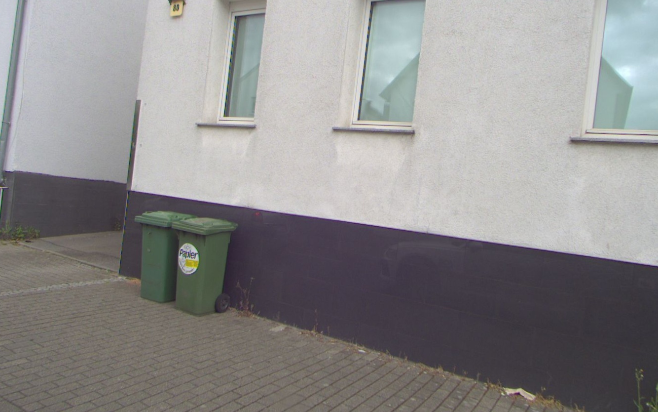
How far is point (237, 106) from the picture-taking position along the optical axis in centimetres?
611

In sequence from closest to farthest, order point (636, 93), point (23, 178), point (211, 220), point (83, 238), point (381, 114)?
point (636, 93), point (381, 114), point (211, 220), point (23, 178), point (83, 238)

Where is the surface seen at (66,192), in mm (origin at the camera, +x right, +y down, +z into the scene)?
(-4591, -230, 8485)

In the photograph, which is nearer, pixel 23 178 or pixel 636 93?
pixel 636 93

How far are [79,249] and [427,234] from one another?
233 inches

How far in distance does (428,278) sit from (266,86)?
2.58 m

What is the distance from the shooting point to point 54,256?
7069 millimetres

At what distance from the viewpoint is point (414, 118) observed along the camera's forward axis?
14.2 feet

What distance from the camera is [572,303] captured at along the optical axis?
145 inches

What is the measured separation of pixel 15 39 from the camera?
765 cm

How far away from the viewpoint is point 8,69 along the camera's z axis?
795 cm

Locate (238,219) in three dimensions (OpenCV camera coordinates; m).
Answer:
(-0.98, 0.14, 5.27)

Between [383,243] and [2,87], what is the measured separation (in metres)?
7.23

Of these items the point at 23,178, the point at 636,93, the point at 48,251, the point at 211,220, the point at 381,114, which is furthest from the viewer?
the point at 23,178

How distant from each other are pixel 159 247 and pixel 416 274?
268 centimetres

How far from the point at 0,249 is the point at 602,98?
7.92 meters

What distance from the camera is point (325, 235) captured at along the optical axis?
4.74 meters

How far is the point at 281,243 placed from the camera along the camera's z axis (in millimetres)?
4989

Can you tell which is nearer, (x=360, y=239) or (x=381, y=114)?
(x=360, y=239)

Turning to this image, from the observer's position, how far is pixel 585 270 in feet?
11.9

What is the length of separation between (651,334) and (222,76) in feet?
16.1

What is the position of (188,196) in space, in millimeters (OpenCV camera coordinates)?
(-1652, -109, 5704)

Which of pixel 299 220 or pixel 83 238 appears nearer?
pixel 299 220
